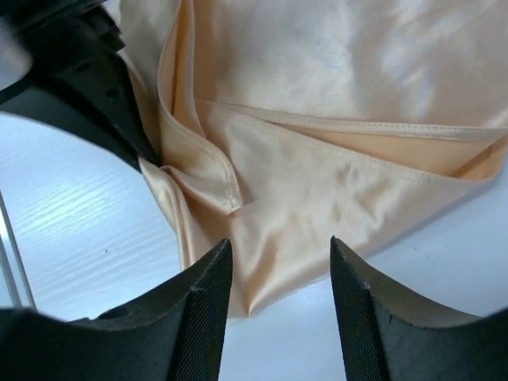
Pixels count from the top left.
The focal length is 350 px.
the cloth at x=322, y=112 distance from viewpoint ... 22.9 cm.
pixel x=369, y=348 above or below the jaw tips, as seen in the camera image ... Below.
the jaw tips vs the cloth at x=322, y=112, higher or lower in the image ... Lower.
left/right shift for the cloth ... 2.8 cm to the right.
